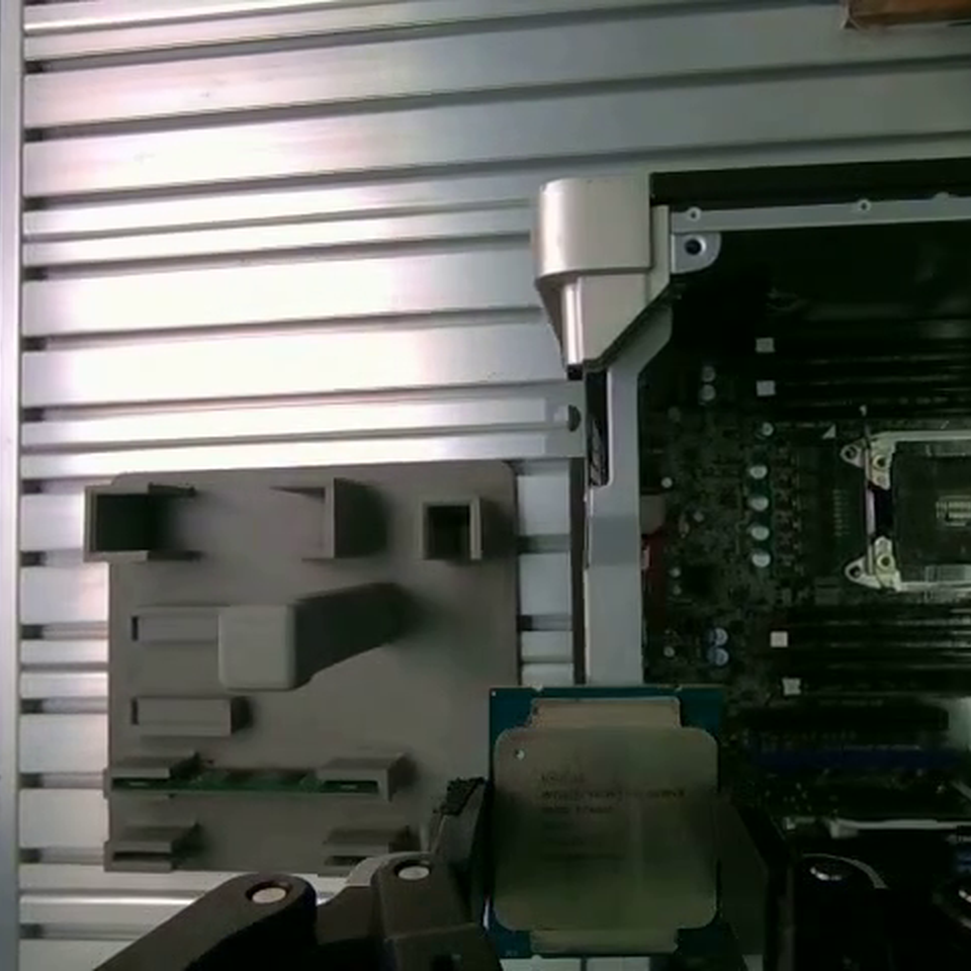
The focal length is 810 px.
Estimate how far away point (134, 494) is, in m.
0.410
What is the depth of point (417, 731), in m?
0.404
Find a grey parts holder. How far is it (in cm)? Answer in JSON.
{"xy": [314, 638], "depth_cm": 29.0}
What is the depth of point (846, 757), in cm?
36.8
